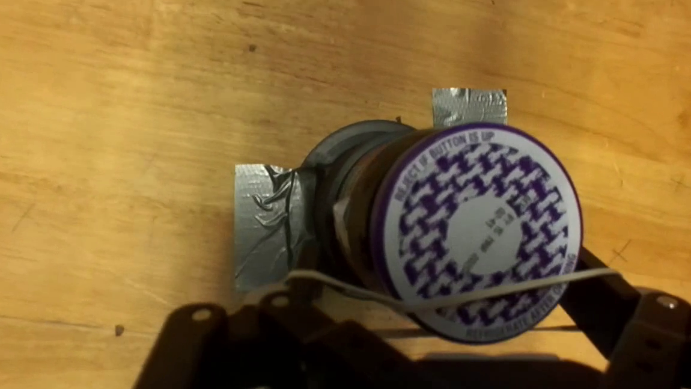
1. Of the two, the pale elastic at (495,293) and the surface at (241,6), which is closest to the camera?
That would be the pale elastic at (495,293).
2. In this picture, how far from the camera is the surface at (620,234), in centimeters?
Somewhere near 28.7 cm.
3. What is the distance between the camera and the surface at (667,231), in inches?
I'd estimate 11.5 in.
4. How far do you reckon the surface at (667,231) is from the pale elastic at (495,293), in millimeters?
239 mm or so.
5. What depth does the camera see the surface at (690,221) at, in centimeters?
Somewhere near 29.5 cm.
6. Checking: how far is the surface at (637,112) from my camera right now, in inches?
Estimated at 11.3 in.
